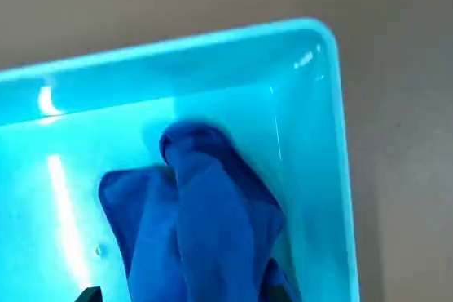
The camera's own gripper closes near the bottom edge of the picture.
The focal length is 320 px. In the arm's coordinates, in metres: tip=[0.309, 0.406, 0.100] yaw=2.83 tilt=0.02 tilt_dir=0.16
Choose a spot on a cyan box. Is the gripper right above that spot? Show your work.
Cyan box: pixel (327, 146)
Spot straight below the gripper: (191, 270)
Offset right in the picture: about 0.069 m
Offset up in the picture: about 0.070 m
Picture right, in the arm's axes = (cos(yaw), sin(yaw)) = (cos(2.83), sin(2.83)) = (-0.952, 0.307)
Picture up, in the arm's axes = (-sin(yaw), cos(yaw)) = (-0.307, -0.952)
Move = offset right * picture right + offset up * picture up = 0.069 * (-0.952, 0.307) + 0.070 * (-0.307, -0.952) = (-0.087, -0.045) m
Target = tip + move = (0.309, 0.406) + (-0.087, -0.045) = (0.222, 0.361) m
Distance to move = sqrt((-0.087)^2 + (-0.045)^2) = 0.098 m
Lined up (within 0.02 m)? 0.098 >= 0.02, so no
